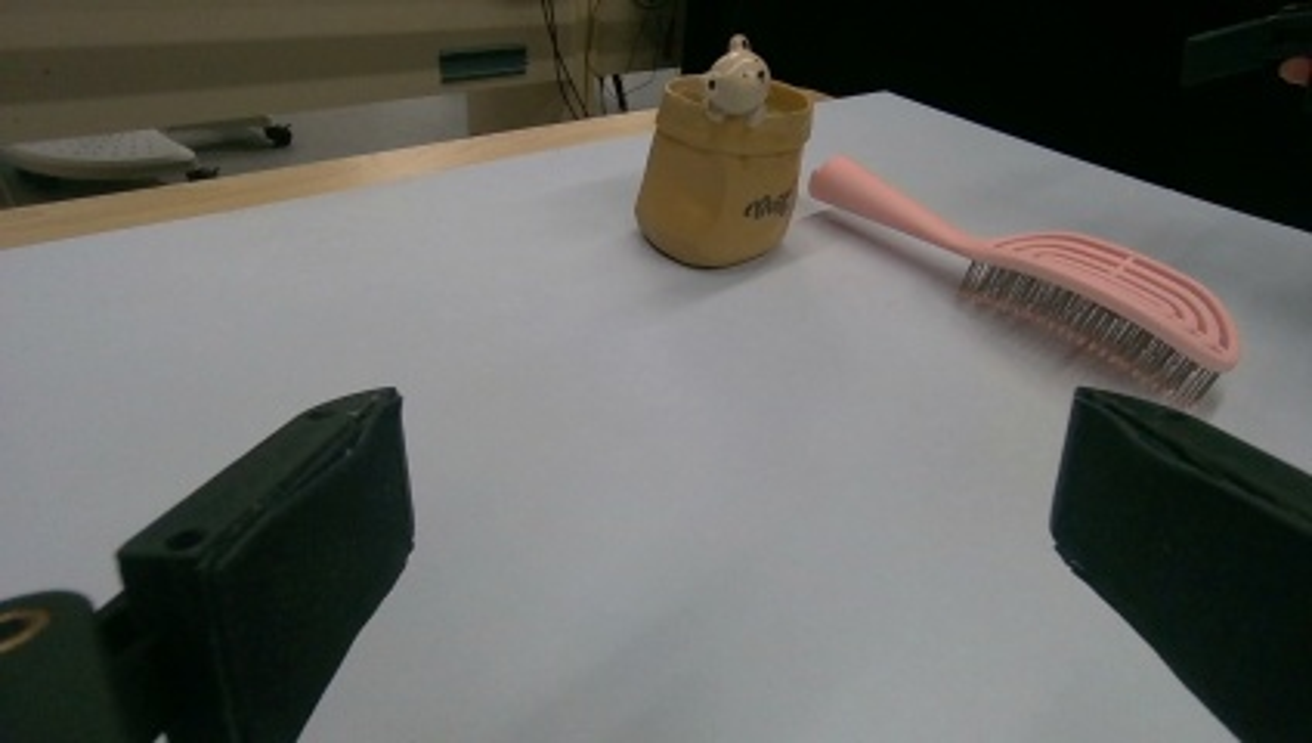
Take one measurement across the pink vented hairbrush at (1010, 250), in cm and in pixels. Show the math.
True span ≈ 21.6 cm
Edge pixels: (830, 159), (1233, 364)
Span in pixels = √((1233 − 830)² + (364 − 159)²) = 452 px
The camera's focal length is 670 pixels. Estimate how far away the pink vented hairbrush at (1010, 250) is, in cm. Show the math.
Depth = focal length × true span / span in pixels = 670 × 21.6 / 452 = 32.0 cm
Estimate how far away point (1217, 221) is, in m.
0.483
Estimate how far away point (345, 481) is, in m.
0.071
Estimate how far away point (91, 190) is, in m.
1.546
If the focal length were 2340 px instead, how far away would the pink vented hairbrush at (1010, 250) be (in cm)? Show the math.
Depth = focal length × true span / span in pixels = 2340 × 21.6 / 452 = 111.8 cm
